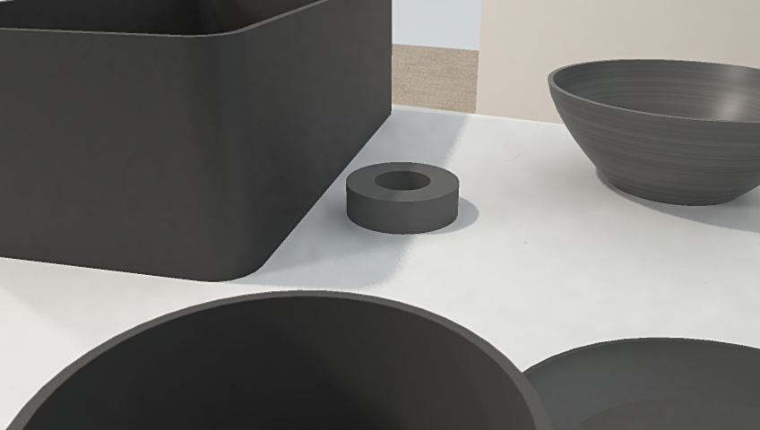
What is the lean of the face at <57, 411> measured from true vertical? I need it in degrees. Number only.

1

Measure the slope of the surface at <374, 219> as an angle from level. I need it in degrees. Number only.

90

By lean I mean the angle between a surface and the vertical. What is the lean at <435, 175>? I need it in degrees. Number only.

89

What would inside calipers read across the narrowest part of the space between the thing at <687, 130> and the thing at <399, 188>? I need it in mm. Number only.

76

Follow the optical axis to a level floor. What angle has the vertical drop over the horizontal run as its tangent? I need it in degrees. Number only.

23

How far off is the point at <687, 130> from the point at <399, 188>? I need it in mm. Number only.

159

